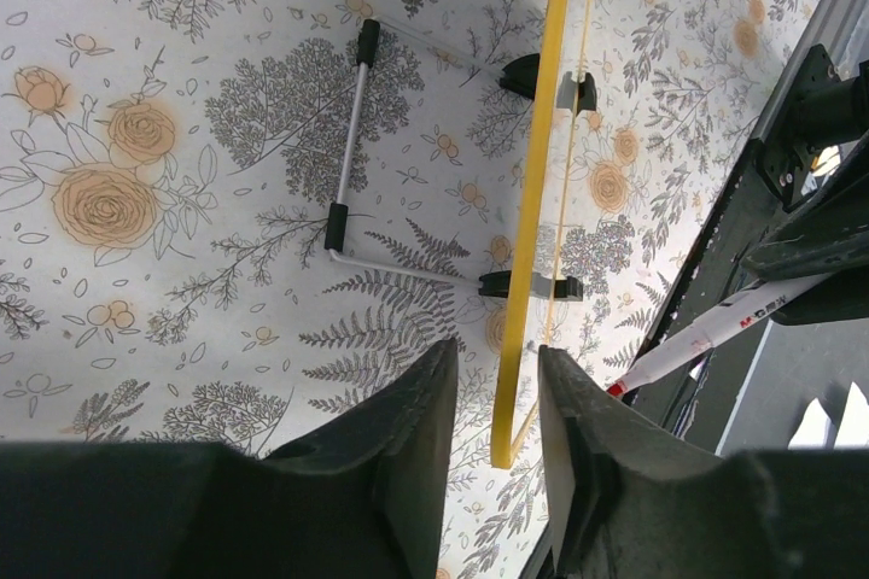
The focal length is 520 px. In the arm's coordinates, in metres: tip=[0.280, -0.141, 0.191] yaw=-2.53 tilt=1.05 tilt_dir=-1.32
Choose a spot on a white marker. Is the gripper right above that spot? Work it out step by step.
White marker: at (750, 306)
Going straight down, the gripper lands at: (498, 360)
Gap right in the picture ~ 0.060 m
Gap up in the picture ~ 0.016 m
Picture right, in the arm's axes = (cos(yaw), sin(yaw)) = (cos(-2.53), sin(-2.53)) = (-0.819, -0.574)
Picture up, in the arm's axes = (-sin(yaw), cos(yaw)) = (0.574, -0.819)
Move = gap right * picture right + gap up * picture up = 0.060 * (-0.819, -0.574) + 0.016 * (0.574, -0.819) = (-0.040, -0.048) m
New position = tip + move = (0.280, -0.141) + (-0.040, -0.048) = (0.240, -0.189) m
Distance to move = sqrt((-0.040)**2 + (-0.048)**2) = 0.062 m
Lined up (within 0.02 m)? 0.062 >= 0.02, so no
